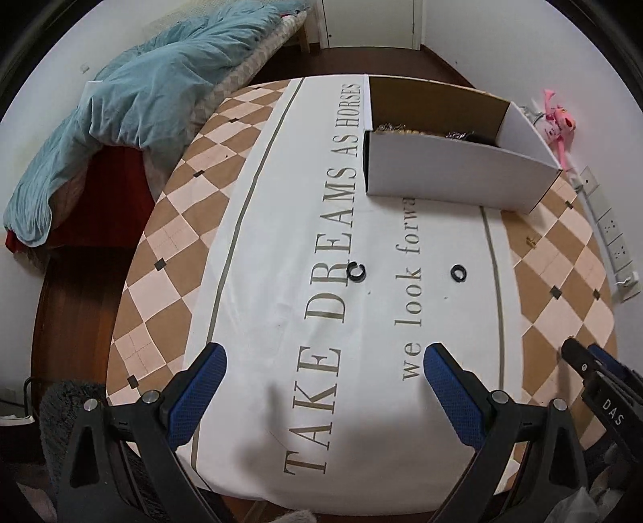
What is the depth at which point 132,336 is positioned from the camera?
0.16 meters

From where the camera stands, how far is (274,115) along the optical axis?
262mm

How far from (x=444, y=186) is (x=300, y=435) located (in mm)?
200

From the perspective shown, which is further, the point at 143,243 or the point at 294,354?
the point at 143,243

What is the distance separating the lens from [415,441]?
4.55 inches

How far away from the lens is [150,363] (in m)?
0.15

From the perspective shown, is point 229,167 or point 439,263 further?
point 229,167

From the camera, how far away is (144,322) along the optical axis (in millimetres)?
168

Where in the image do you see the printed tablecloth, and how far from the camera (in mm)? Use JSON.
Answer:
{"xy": [281, 241], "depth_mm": 182}

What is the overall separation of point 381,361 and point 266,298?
0.09 metres

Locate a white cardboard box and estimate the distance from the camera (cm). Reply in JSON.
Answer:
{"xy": [450, 171], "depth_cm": 15.0}

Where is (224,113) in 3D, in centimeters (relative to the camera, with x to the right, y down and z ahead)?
(-14.4, -23.5, 28.7)

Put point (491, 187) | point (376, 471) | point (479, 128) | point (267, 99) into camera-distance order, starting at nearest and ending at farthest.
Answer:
point (376, 471)
point (491, 187)
point (479, 128)
point (267, 99)

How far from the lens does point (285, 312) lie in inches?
6.27

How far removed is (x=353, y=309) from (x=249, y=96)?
0.36 metres

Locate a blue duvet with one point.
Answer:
(133, 101)

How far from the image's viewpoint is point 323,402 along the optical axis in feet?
0.44

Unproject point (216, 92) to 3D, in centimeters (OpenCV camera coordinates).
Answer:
(-21.2, -36.3, 36.4)

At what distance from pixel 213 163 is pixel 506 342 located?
31.8 cm

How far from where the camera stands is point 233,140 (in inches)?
9.82
